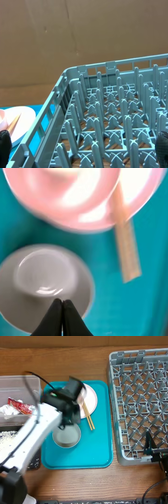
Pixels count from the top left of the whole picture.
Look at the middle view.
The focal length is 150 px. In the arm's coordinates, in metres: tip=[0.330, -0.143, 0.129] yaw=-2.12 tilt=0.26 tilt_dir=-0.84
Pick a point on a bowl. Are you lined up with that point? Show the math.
Bowl: pixel (41, 284)
Going straight down, the gripper lands at: (55, 259)
Gap right in the picture ≈ -0.022 m
Gap up in the picture ≈ -0.040 m
Picture right, in the arm's axes = (cos(yaw), sin(yaw)) = (cos(-2.12), sin(-2.12)) = (-0.522, -0.853)
Picture up, in the arm's axes = (-sin(yaw), cos(yaw)) = (0.853, -0.522)
Move = gap right × picture right + gap up × picture up = -0.022 × (-0.522, -0.853) + (-0.040) × (0.853, -0.522) = (-0.023, 0.040) m
Target = tip + move = (0.330, -0.143) + (-0.023, 0.040) = (0.307, -0.103) m
Distance to move = √((-0.023)² + 0.040²) = 0.046 m
Lined up (within 0.02 m)? 0.046 ≥ 0.02, so no
